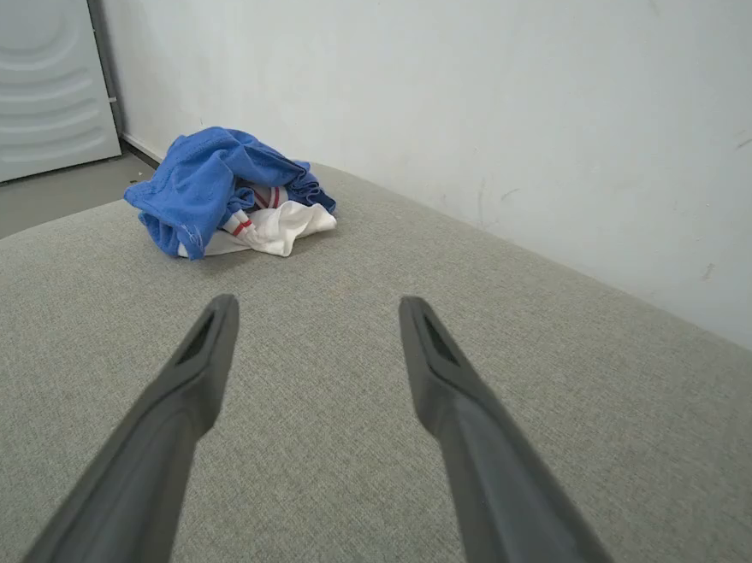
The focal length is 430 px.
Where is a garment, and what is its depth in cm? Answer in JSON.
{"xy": [195, 192], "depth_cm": 34.4}
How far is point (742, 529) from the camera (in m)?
0.186
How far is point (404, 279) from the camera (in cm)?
34.6
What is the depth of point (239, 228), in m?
0.367
